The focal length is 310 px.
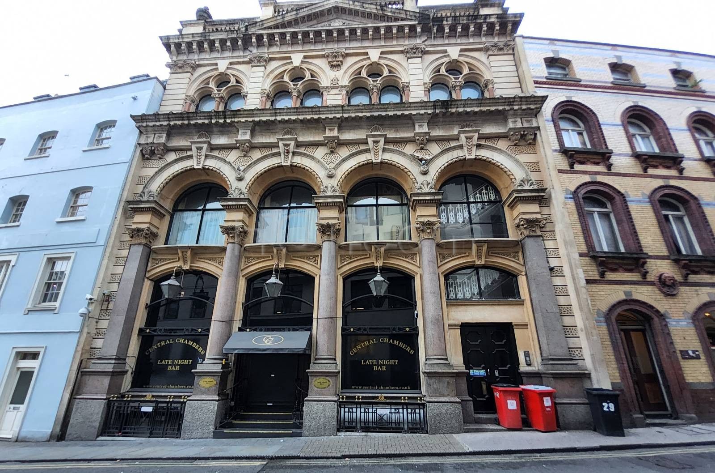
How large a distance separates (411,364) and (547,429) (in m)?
4.25

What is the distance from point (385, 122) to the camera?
44.8ft

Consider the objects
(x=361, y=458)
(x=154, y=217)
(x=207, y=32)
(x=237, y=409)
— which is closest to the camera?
(x=361, y=458)

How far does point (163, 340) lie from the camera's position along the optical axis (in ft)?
38.7

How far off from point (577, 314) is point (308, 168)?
11.3 m

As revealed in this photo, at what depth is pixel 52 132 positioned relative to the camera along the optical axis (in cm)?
1542

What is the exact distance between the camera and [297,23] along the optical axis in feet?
55.3

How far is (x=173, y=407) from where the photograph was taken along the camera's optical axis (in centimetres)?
1027

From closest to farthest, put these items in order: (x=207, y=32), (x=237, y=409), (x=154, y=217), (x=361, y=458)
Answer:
(x=361, y=458) < (x=237, y=409) < (x=154, y=217) < (x=207, y=32)

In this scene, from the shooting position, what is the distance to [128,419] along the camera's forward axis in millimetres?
10234

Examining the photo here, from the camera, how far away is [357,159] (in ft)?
43.6

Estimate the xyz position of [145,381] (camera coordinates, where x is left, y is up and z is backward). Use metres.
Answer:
(7.76, -5.31, -11.38)

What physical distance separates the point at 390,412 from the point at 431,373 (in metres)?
1.76

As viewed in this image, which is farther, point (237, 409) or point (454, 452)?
point (237, 409)

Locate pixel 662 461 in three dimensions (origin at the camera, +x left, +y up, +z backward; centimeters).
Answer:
(-697, -513, -711)

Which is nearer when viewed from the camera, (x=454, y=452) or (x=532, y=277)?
(x=454, y=452)

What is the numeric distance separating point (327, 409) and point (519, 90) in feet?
50.8

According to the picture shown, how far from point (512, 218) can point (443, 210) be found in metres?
2.74

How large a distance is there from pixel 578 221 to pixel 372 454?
35.4ft

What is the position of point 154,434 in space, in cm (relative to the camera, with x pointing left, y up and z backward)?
(651, -634, -997)

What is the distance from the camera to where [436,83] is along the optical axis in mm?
15477

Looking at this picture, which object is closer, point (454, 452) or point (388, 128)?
point (454, 452)

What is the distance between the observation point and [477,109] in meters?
13.3
